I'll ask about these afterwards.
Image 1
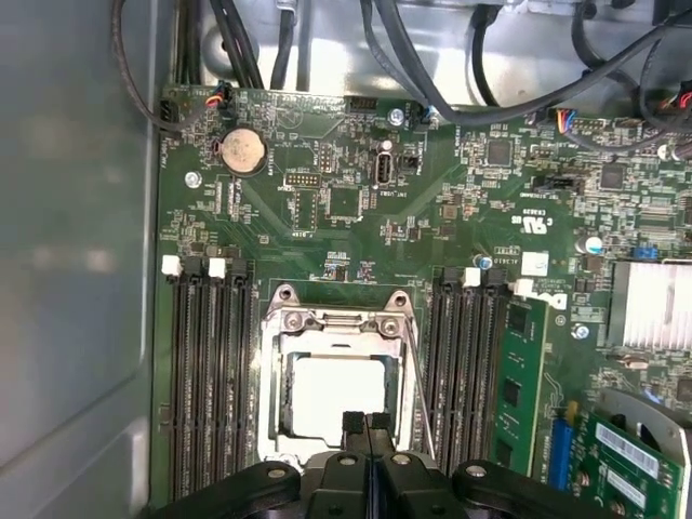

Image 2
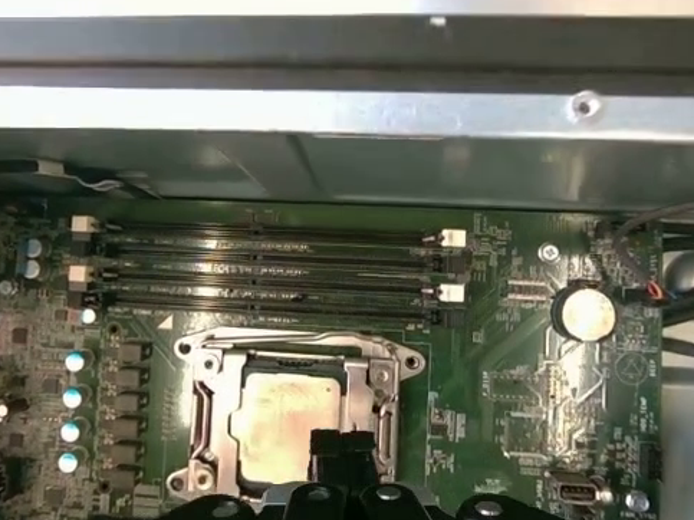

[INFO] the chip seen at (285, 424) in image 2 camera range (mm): 227
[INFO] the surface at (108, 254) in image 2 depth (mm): 231
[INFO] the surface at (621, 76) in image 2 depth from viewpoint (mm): 87
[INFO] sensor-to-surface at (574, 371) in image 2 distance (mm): 232
